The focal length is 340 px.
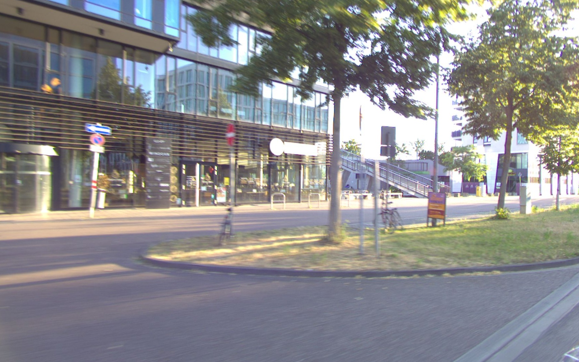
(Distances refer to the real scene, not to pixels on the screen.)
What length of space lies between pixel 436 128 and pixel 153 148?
13280 mm

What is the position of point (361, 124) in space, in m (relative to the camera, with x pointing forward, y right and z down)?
(6.77, 1.42, -1.07)

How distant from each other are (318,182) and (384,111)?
1612 centimetres

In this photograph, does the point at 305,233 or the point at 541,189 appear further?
the point at 541,189

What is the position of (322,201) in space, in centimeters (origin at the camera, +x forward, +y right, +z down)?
(2509, 241, 143)

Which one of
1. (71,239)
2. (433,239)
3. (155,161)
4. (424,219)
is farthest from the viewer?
(155,161)

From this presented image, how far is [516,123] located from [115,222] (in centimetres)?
1651

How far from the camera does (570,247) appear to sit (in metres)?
7.02

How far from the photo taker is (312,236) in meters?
9.47

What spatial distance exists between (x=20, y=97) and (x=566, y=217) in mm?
23199

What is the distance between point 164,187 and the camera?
17934 millimetres

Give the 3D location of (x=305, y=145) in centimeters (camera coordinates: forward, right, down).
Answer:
(2369, 110, -236)

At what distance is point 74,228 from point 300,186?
18944 mm

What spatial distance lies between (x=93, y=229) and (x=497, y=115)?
15.9 m

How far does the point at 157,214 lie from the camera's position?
14589 mm

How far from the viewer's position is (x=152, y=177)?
1756 cm

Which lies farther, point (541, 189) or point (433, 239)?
point (541, 189)

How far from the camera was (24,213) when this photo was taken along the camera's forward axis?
46.8 feet

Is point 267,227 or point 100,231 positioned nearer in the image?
point 100,231

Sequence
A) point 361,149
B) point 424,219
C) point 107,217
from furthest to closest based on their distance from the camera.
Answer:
point 424,219, point 107,217, point 361,149

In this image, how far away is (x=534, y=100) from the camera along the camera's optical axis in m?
12.8

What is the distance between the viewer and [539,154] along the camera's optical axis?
19643 mm

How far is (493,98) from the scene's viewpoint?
515 inches
